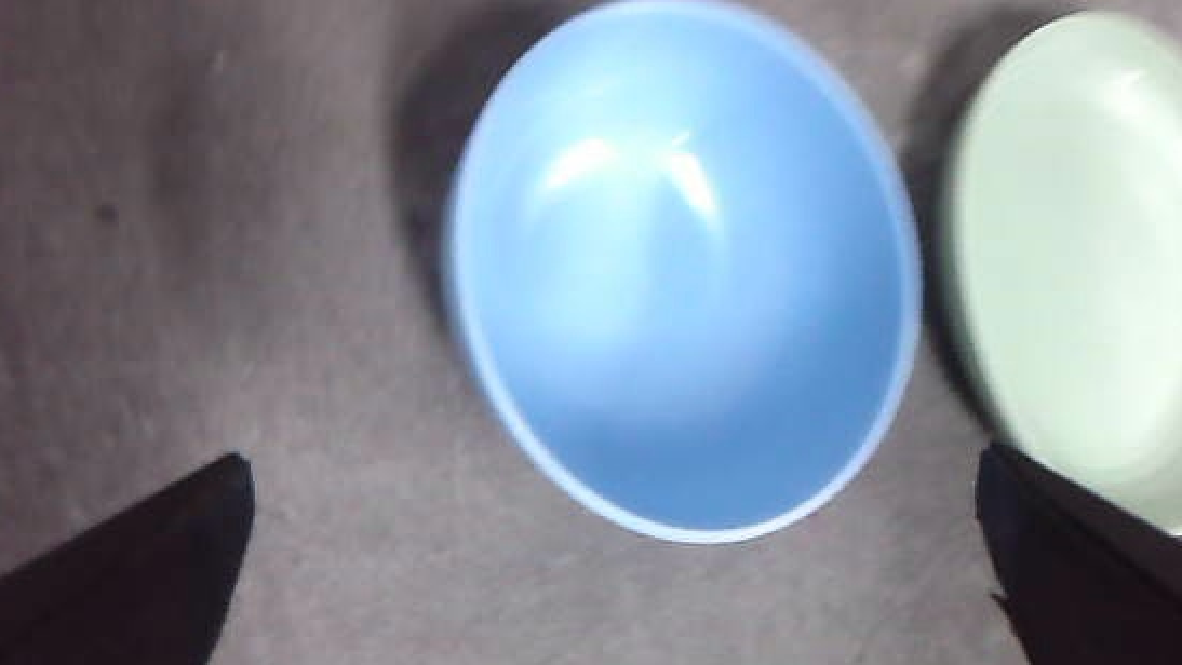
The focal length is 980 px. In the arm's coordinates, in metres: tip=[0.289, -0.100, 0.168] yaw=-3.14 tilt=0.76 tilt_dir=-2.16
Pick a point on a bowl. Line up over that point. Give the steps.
Bowl: pixel (681, 260)
Where the gripper would land: (355, 487)
Offset right in the image ≈ 0.092 m
Offset up in the image ≈ 0.066 m
Image right, in the arm's axes = (cos(yaw), sin(yaw)) = (cos(-3.14), sin(-3.14)) = (-1.000, -0.002)
Image up, in the arm's axes = (-sin(yaw), cos(yaw)) = (0.002, -1.000)
Move = offset right · image right + offset up · image up = 0.092 · (-1.000, -0.002) + 0.066 · (0.002, -1.000) = (-0.092, -0.066) m
New position = tip + move = (0.289, -0.100) + (-0.092, -0.066) = (0.197, -0.166) m
Length of the move = √((-0.092)² + (-0.066)²) = 0.113 m
Lined up to begin with (within 0.02 m)? 0.113 ≥ 0.02, so no
